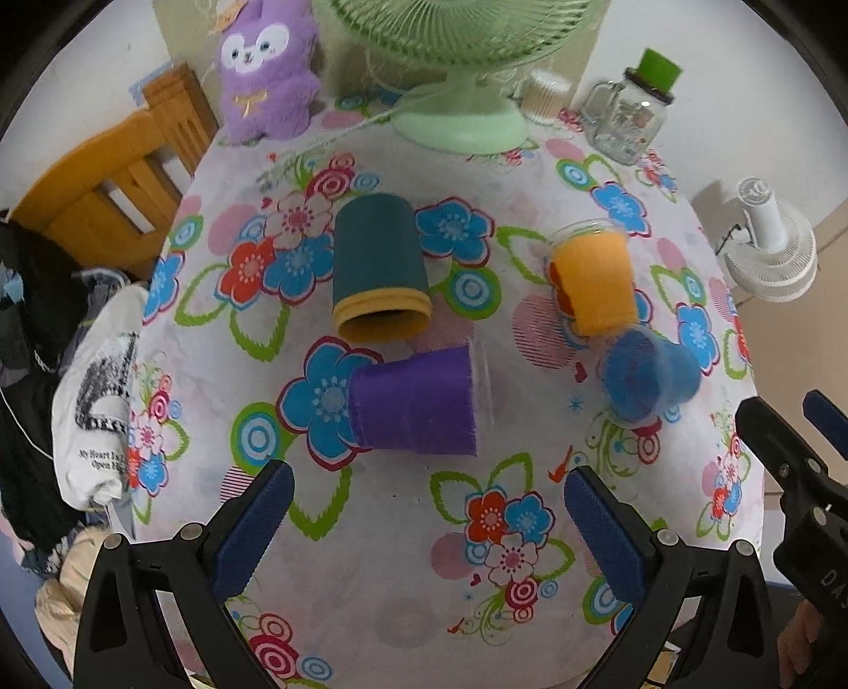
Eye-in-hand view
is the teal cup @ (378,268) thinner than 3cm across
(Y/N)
N
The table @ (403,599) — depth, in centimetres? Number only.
19.6
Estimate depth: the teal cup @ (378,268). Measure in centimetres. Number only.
20.0
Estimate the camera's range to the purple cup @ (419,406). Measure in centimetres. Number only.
17.1
